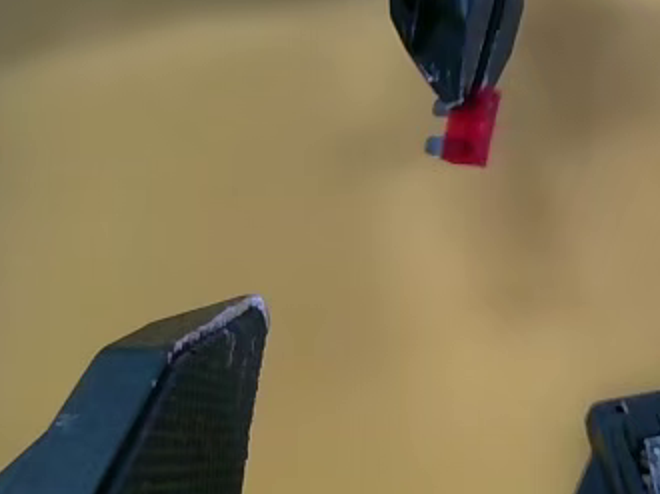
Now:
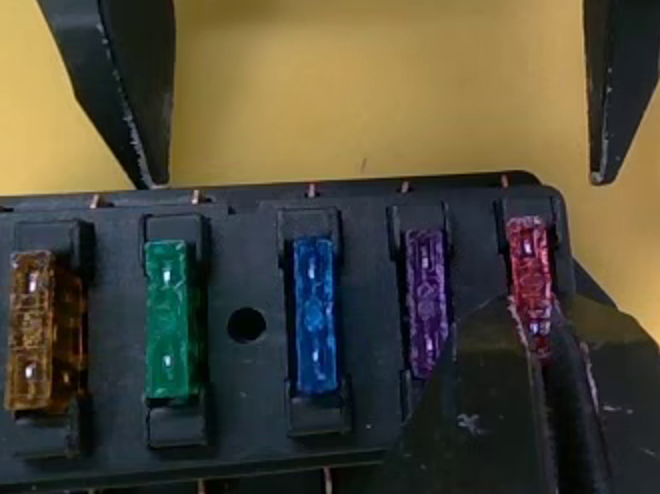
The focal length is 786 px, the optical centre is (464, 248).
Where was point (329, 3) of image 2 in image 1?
out of view
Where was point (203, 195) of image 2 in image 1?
out of view
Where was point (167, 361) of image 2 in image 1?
out of view
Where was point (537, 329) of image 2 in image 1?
on the gripper
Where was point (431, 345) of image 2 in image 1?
out of view
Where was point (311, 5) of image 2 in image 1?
out of view
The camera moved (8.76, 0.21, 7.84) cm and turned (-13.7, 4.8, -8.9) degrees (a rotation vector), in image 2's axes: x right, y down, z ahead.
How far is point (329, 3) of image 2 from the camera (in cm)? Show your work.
In image 1: out of view, so can't triangulate
Depth by eye ≈ 14.4 cm
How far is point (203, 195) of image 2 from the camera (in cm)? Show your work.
In image 1: out of view, so can't triangulate
Depth by eye ≈ 10.8 cm
